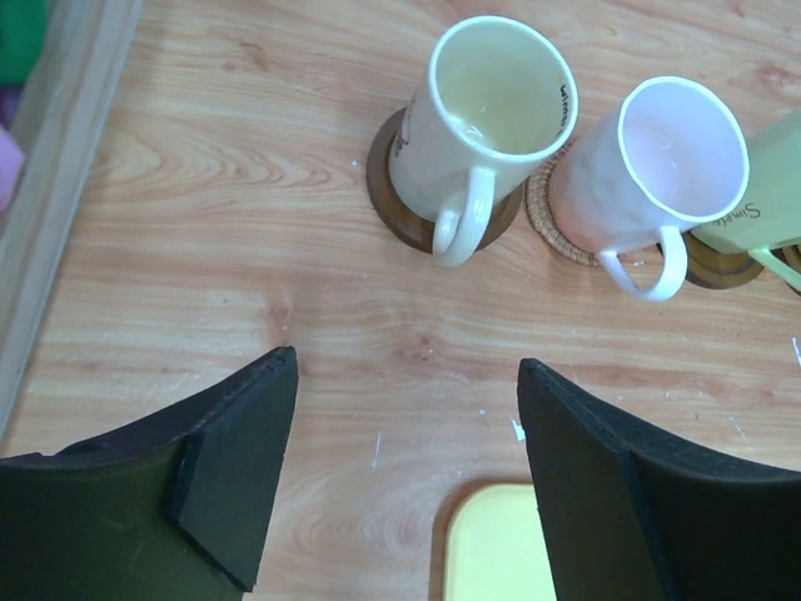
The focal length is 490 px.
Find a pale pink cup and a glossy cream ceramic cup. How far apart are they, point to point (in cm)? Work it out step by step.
Pale pink cup: pixel (660, 169), depth ≈ 33.2 cm
Glossy cream ceramic cup: pixel (493, 107), depth ≈ 30.2 cm
Offset in the image plane ≈ 12.3 cm
Depth offset = 33.2 − 30.2 = 3.0 cm
Distance = √(offset in the image plane² + depth offset²) = √(12.3² + 3.0²) = 12.7 cm
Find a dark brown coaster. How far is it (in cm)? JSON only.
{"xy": [413, 231], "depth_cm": 31.8}
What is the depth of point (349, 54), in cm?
34.3
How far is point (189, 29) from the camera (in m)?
0.318
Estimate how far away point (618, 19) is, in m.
0.412
